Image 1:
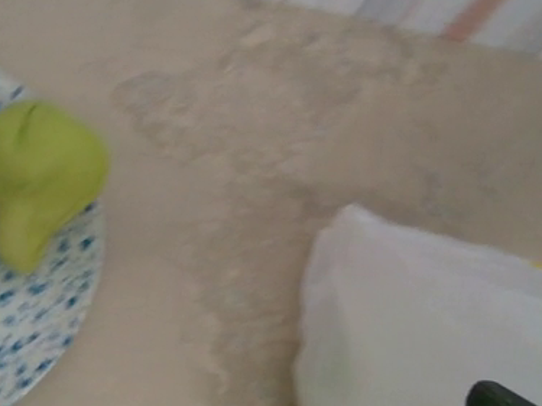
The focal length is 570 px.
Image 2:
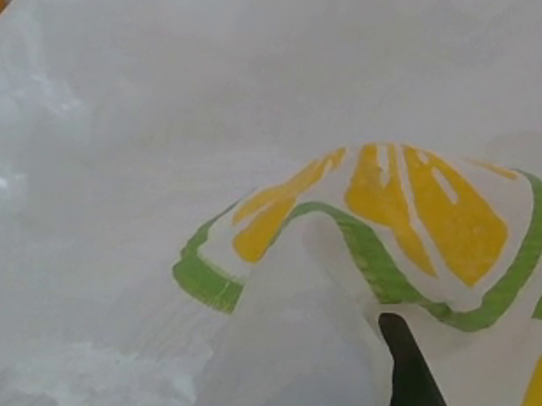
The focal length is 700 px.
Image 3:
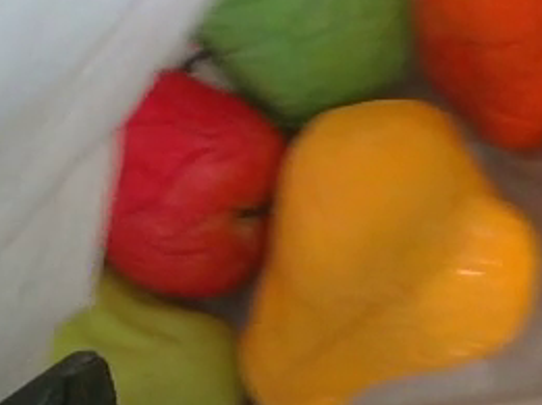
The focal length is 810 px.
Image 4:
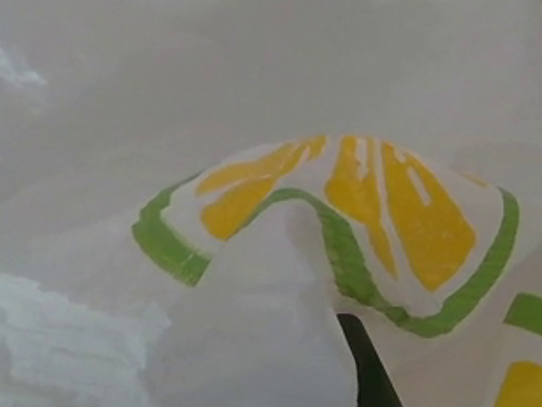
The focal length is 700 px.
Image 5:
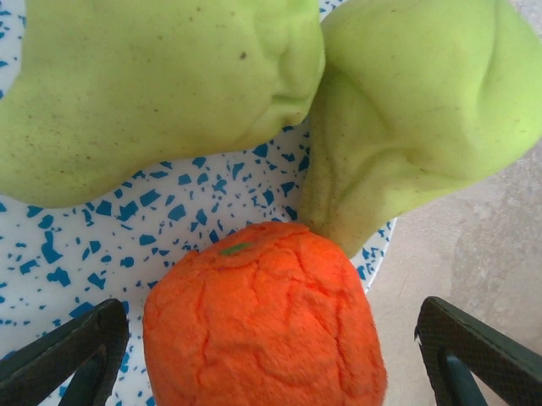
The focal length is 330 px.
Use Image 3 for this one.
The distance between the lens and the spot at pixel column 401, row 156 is 18.1 cm.
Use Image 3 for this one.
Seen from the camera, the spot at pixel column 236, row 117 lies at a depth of 21.6 cm.
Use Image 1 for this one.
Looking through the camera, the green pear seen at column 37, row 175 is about 26.6 cm away.
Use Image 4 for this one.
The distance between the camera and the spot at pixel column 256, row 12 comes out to 20.3 cm.
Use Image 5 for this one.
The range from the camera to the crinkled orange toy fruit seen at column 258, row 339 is 6.1 cm.
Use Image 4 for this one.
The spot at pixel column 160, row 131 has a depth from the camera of 20.3 cm.
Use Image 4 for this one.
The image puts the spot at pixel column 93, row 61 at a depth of 20.0 cm.
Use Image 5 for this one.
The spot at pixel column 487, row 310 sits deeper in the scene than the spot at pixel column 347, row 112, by 10.3 cm.
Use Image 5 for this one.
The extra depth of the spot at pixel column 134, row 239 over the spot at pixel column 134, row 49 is 5.3 cm.
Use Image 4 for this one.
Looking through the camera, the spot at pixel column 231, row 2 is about 20.2 cm away.
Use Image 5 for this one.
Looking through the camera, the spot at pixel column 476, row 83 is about 7.4 cm away.
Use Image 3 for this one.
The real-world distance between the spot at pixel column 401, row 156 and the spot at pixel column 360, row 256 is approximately 2.4 cm.
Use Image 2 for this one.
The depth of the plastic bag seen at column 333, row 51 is 22.2 cm.
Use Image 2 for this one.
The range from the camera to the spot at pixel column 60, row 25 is 21.6 cm.
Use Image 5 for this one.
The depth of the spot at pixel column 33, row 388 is 6.2 cm.
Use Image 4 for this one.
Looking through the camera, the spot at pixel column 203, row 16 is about 20.3 cm away.
